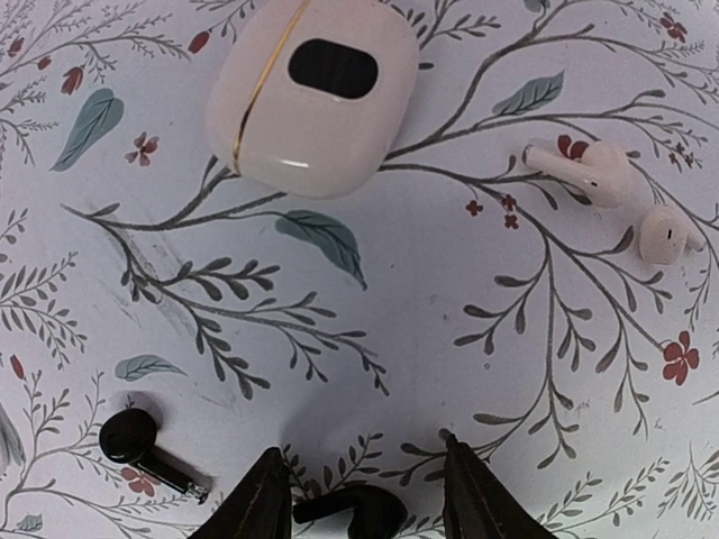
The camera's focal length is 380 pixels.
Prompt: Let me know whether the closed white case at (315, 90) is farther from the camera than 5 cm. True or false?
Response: true

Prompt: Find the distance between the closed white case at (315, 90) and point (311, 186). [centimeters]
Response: approx. 2.1 cm

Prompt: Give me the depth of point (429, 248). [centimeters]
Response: approx. 9.5 cm

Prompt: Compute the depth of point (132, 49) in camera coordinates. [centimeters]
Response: approx. 9.7 cm

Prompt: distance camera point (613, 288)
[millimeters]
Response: approx. 94 mm

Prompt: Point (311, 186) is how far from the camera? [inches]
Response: approx. 3.2 in

